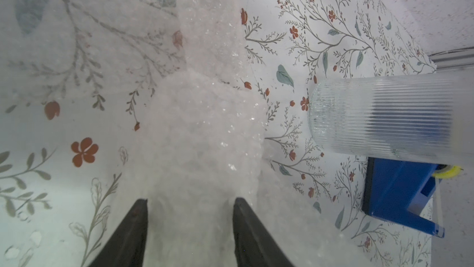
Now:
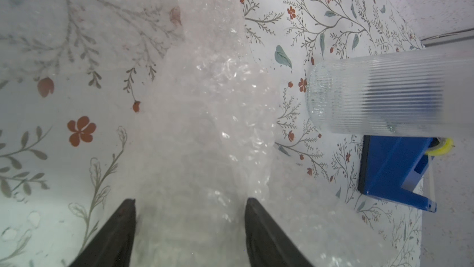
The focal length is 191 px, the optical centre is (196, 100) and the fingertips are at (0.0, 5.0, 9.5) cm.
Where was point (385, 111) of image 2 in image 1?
[389, 135]
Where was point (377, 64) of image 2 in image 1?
[382, 87]
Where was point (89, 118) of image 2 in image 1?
[92, 139]
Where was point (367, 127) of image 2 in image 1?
[370, 150]
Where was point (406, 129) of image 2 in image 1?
[409, 154]
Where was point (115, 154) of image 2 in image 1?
[115, 174]
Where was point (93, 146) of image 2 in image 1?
[95, 166]
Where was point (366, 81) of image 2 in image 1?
[369, 103]
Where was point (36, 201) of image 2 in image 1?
[39, 221]
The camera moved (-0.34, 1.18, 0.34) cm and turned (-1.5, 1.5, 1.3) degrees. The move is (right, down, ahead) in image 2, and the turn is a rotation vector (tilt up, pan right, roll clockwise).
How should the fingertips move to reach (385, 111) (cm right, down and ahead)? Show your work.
In image 1: (389, 135)
Lens distortion: small, but non-square pixels can throw off triangulation
Estimated depth ≈ 17.9 cm
Right of the camera ≈ 17.9 cm
Down from the camera ≈ 1.0 cm
From the fingertips = (right, down, depth) − fingertips = (17.9, 1.0, 17.9) − (0.0, 5.0, 9.5) = (17.9, -4.0, 8.4) cm
Is that point where the fingertips would close? no
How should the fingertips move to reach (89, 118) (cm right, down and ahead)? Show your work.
In image 1: (92, 139)
Lens distortion: small, but non-square pixels can throw off triangulation
Estimated depth ≈ 11.9 cm
Right of the camera = (x − centre x) × depth / focal length = (89 − 196) × 11.9 / 191 = -6.7 cm
Down from the camera = (y − centre y) × depth / focal length = (118 − 100) × 11.9 / 191 = 1.1 cm
From the fingertips = (right, down, depth) − fingertips = (-6.7, 1.1, 11.9) − (0.0, 5.0, 9.5) = (-6.7, -3.9, 2.4) cm
Is that point where the fingertips would close? no
